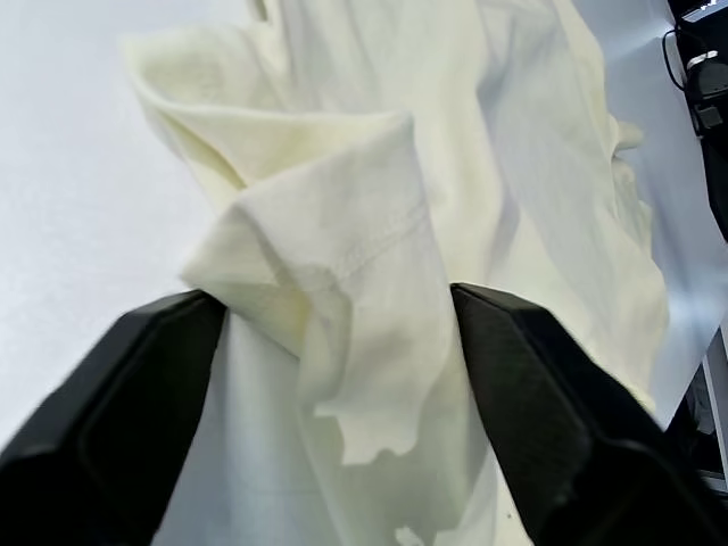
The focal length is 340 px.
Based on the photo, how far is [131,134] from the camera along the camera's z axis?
88 millimetres

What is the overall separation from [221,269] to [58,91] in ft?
0.19

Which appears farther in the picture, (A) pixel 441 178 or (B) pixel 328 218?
(A) pixel 441 178

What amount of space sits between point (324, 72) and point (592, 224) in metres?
0.21

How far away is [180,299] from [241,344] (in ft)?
0.07

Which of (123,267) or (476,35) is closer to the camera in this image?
(123,267)

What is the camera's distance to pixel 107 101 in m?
0.09

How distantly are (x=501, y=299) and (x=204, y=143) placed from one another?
84 millimetres

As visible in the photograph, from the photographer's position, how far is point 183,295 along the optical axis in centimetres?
7.9

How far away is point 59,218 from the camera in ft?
0.26

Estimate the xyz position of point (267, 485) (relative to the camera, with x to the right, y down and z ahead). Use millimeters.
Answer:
(-25, 52, 92)

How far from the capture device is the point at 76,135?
83mm

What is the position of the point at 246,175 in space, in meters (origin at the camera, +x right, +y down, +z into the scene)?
(-0.031, -0.030, 0.091)

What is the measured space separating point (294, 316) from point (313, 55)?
89 millimetres

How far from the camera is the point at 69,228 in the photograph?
80 millimetres

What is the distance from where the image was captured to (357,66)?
130 millimetres

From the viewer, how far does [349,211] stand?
0.259ft

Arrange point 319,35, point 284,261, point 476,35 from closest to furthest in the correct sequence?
1. point 284,261
2. point 319,35
3. point 476,35

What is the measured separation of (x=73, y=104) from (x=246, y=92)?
41 mm

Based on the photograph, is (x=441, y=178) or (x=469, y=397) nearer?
(x=469, y=397)

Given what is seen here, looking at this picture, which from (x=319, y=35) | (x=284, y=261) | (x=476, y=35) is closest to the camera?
(x=284, y=261)

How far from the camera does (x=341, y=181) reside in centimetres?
7.9

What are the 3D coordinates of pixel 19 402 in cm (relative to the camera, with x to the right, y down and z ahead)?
(-7.3, 2.4, 7.2)
